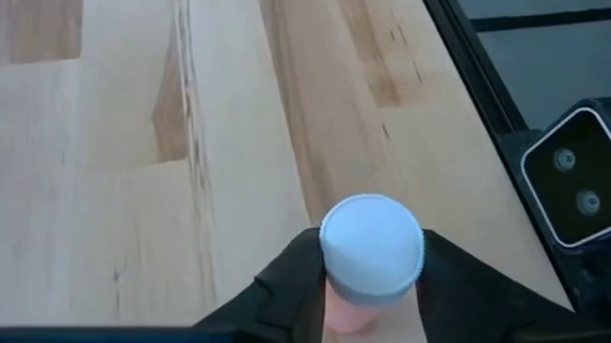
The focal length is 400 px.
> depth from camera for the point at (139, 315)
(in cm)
14.6
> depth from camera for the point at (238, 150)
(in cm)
18.0
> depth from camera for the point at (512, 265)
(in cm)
15.9
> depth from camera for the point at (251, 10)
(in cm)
22.3
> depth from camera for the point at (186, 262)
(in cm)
15.5
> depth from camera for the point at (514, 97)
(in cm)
20.2
